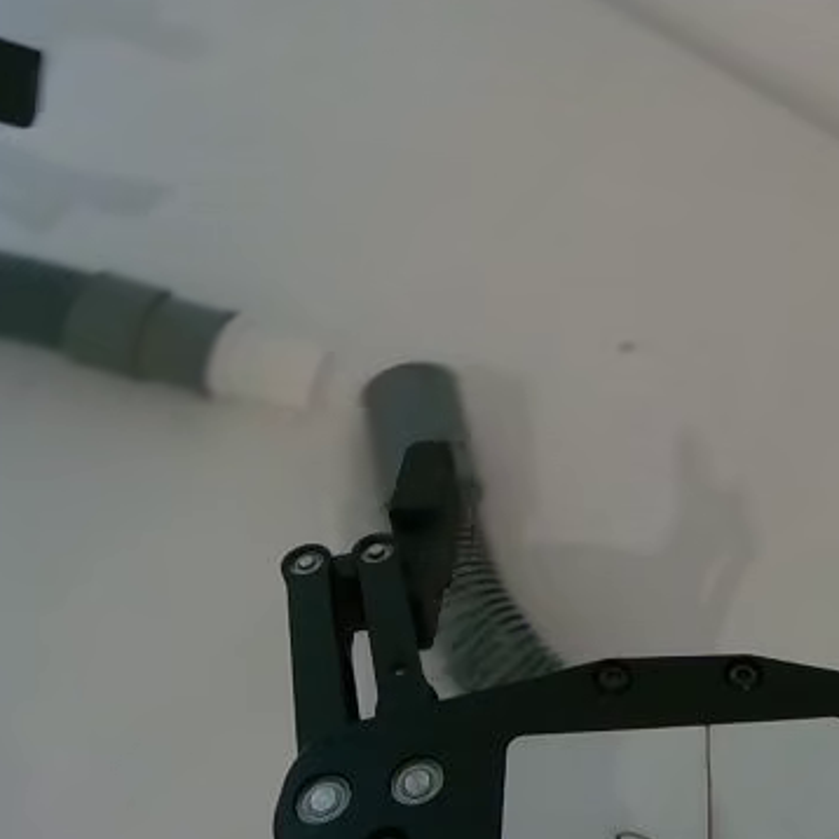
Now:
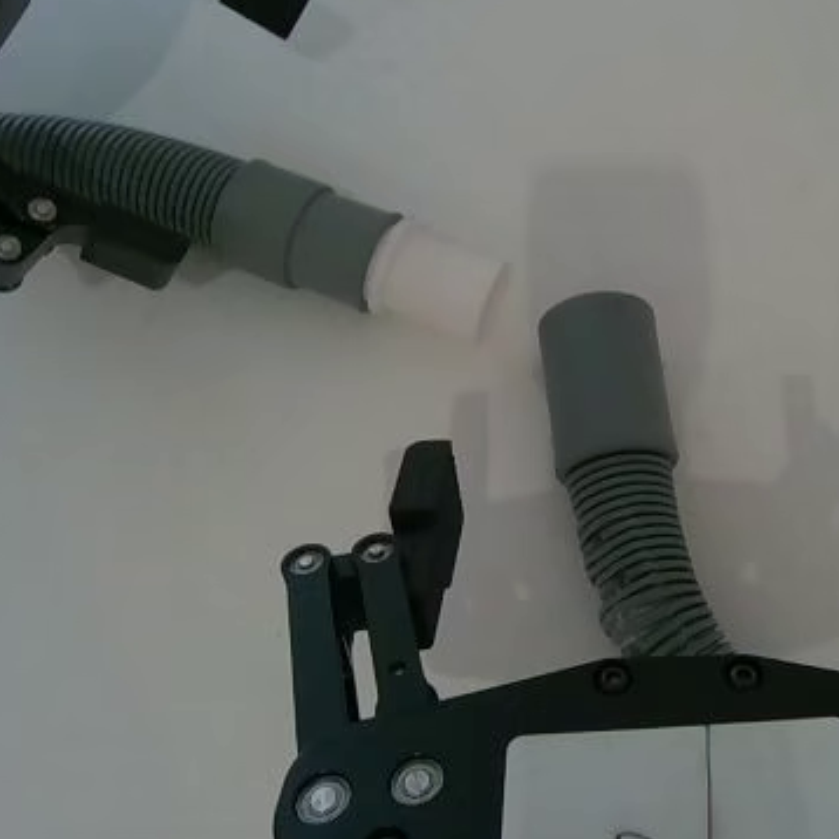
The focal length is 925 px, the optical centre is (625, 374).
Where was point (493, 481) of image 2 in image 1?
[323, 532]
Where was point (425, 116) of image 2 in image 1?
[251, 242]
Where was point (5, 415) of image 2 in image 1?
out of view
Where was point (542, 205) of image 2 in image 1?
[356, 310]
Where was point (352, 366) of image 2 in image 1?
[191, 446]
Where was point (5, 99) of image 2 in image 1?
out of view
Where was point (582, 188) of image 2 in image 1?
[390, 297]
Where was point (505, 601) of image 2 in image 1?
hidden
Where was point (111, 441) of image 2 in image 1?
out of view
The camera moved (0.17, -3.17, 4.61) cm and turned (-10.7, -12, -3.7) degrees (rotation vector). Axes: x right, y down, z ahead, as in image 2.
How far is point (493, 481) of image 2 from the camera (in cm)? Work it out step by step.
Match in image 1: (323, 532)
Lens distortion: small
Without the rotation = (323, 532) rotated by (10.7, 12, 3.7) degrees = (526, 342)
Disparity in y = 342 - 481 = -139 px
Pixels from centre = 342 - 374 = -32 px
Depth = (focal length × move down - pixels from centre × move ahead) / disparity = (925 × (-3.17) - (-32) × 4.61) / (-139) = (-2932.25 - (-147.52)) / (-139) = -2784.73 / (-139) = 20.0 cm
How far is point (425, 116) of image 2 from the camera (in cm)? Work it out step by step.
Match in image 1: (251, 242)
Lens distortion: small
Without the rotation = (251, 242) rotated by (10.7, 12, 3.7) degrees = (465, 54)
Disparity in y = 54 - 116 = -62 px
Pixels from centre = 54 - 374 = -320 px
Depth = (focal length × move down - pixels from centre × move ahead) / disparity = (925 × (-3.17) - (-320) × 4.61) / (-62) = (-2932.25 - (-1475.2)) / (-62) = -1457.05 / (-62) = 23.5 cm
